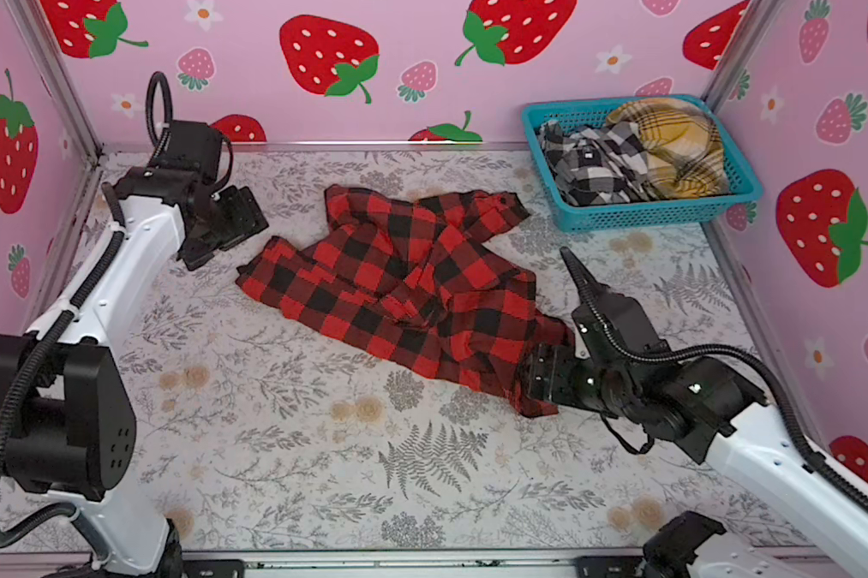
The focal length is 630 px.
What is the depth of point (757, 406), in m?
0.533
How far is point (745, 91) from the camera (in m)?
1.099
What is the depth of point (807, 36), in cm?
94.7
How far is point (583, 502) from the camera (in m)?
0.823
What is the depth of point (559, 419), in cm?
89.5
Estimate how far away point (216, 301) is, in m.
1.020
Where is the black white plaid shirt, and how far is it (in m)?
(592, 166), 1.066 m
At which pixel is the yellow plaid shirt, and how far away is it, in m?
(687, 155), 1.091 m
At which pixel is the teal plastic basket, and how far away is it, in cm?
(615, 162), 108.3 cm
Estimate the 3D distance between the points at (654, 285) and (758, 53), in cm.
43.8
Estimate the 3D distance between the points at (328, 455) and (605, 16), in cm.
83.2
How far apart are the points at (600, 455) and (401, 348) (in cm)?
31.0
